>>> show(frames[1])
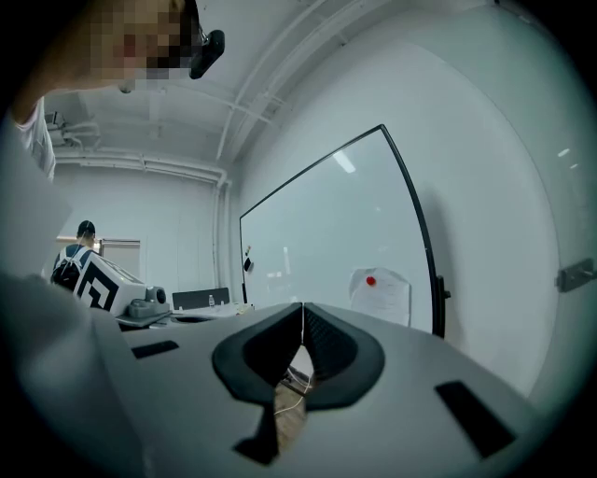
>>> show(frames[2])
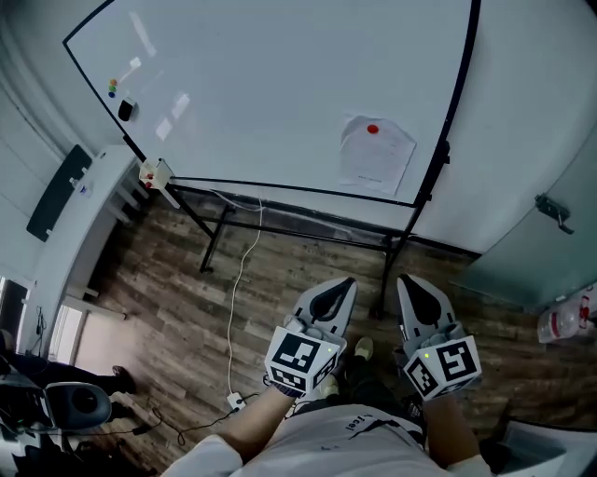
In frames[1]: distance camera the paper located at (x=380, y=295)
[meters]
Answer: 0.40
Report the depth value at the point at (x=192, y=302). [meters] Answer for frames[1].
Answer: 1.41
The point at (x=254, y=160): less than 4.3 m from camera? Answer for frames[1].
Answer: yes
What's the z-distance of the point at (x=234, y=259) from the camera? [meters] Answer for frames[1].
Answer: 2.06
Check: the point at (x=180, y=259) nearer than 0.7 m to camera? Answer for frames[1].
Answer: no
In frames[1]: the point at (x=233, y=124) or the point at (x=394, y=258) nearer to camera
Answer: point at (x=394, y=258)
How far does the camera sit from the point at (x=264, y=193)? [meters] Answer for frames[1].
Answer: 1.65
